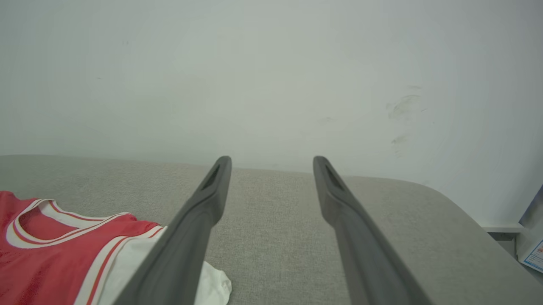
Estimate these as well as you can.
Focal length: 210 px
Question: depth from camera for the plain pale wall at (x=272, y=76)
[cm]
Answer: 52.8

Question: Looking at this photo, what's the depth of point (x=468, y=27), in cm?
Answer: 44.8

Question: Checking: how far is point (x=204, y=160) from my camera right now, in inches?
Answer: 25.1

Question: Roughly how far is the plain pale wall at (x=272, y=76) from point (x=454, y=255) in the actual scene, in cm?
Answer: 48.4

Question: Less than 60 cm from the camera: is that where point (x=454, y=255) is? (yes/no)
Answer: yes

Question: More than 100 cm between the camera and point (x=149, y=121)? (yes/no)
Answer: no

